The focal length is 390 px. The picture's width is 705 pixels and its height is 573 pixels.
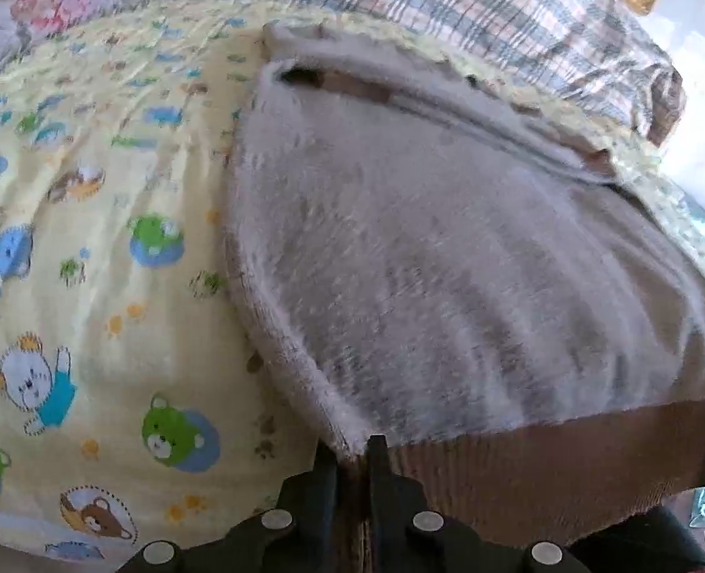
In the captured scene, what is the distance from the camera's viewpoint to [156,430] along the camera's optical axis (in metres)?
0.104

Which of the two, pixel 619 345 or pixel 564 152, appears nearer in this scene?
pixel 619 345

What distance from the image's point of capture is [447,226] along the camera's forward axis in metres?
0.186

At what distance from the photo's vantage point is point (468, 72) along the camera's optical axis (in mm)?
565

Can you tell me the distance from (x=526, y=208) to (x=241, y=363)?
0.211 metres

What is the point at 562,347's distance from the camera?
16.2 centimetres

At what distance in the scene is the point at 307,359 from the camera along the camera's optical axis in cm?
11.8

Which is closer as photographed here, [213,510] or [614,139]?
[213,510]

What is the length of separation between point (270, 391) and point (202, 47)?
396 mm

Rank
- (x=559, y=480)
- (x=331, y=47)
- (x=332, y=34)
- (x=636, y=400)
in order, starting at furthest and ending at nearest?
(x=332, y=34) → (x=331, y=47) → (x=636, y=400) → (x=559, y=480)

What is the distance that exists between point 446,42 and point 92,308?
728 millimetres

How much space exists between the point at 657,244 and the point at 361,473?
38.6 centimetres

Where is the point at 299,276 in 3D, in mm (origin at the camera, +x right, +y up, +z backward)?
(-19, 4, -139)

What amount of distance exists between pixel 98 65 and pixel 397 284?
0.358 m

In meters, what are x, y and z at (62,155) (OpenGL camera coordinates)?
(-0.139, 0.070, -0.141)

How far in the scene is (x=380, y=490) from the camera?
8.3 cm

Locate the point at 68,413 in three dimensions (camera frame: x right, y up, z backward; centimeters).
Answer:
(-9.2, -3.7, -9.5)

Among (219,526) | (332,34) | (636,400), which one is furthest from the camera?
(332,34)

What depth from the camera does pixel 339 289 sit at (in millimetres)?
140

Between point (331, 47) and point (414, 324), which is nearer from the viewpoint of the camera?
point (414, 324)

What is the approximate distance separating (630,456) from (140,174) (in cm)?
26.6

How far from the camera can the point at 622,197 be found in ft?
1.228

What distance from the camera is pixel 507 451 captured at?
0.132 m
